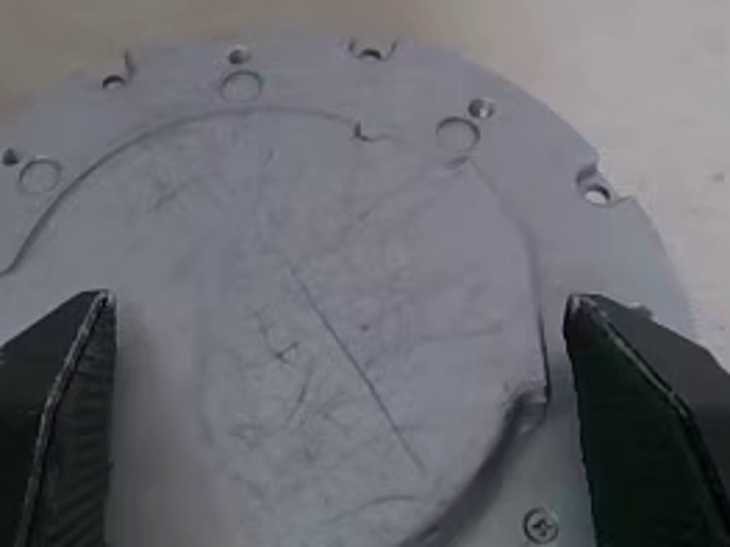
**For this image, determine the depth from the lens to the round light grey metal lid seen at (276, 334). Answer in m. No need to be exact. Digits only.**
0.10

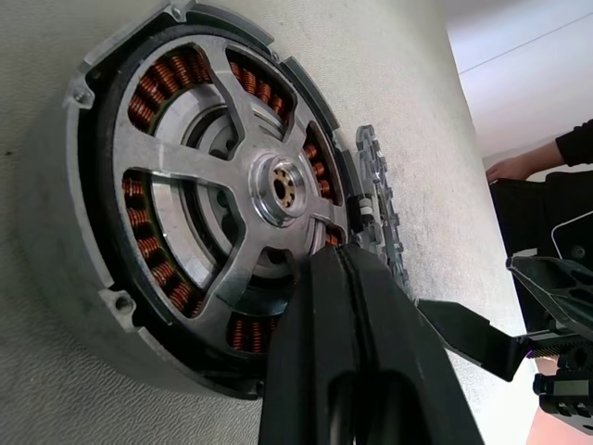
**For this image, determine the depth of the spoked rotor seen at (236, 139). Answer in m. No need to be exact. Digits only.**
0.11

